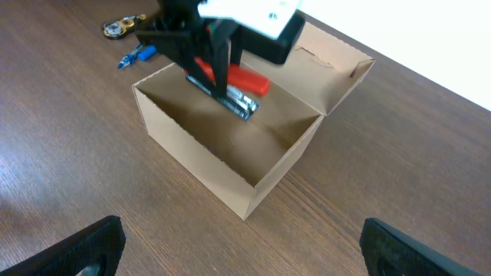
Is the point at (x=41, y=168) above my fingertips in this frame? Yes
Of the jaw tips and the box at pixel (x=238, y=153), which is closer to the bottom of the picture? The jaw tips
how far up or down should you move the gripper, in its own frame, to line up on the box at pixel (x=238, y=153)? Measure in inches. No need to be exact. 4 in down
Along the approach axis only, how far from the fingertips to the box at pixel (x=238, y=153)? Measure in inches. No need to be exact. Approx. 10 in
